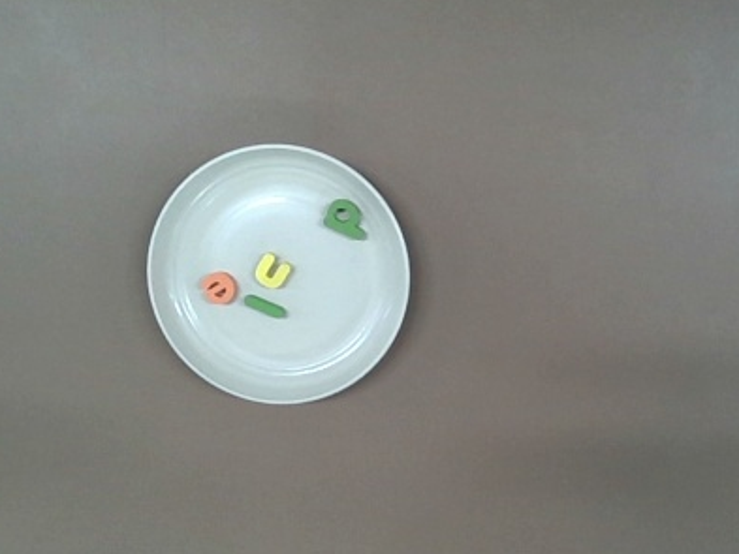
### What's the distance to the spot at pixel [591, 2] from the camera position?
54.4 centimetres

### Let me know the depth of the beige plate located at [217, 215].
57.1 centimetres

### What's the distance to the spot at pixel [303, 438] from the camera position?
59.8 centimetres

